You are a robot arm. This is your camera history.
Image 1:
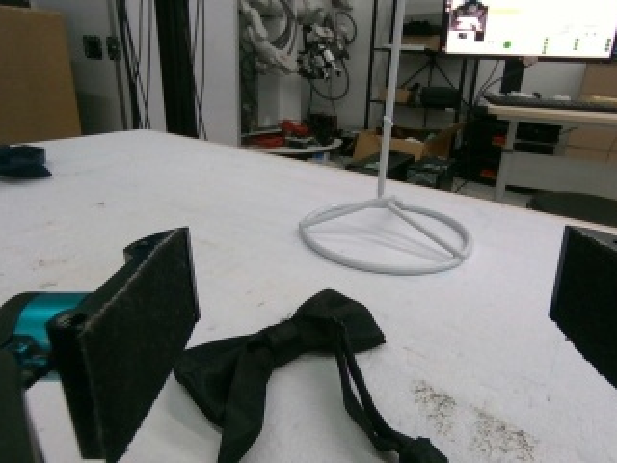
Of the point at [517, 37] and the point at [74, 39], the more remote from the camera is the point at [74, 39].
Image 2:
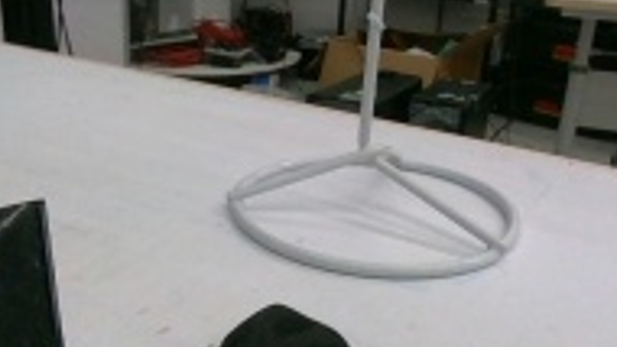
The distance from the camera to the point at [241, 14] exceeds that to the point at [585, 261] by 3.27 m.
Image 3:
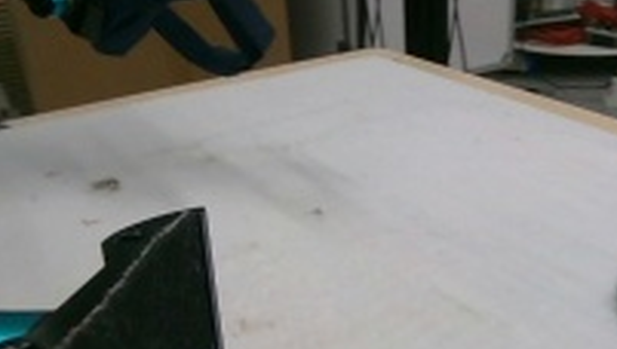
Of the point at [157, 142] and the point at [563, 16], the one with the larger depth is the point at [563, 16].
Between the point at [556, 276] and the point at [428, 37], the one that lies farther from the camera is the point at [428, 37].
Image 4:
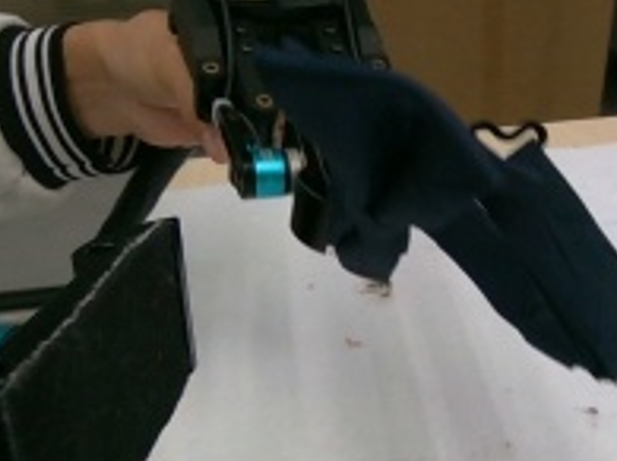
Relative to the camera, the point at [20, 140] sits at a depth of 0.34 m.
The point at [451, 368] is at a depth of 0.37 m.
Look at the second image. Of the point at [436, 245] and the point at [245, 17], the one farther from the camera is the point at [245, 17].
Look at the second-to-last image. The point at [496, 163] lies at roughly 0.46 m from the camera.
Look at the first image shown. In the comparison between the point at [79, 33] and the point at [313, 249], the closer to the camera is the point at [313, 249].
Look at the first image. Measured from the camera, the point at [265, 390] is 0.16 m away.
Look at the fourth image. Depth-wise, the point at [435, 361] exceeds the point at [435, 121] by 0.27 m.
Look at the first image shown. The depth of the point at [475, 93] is 3.00 m.
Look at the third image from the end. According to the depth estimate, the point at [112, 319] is 0.24 m from the camera.
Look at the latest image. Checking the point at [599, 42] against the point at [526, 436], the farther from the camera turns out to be the point at [599, 42].
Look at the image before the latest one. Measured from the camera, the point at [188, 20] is 2.05 m away.
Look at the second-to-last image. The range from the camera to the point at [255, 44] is 0.41 m.
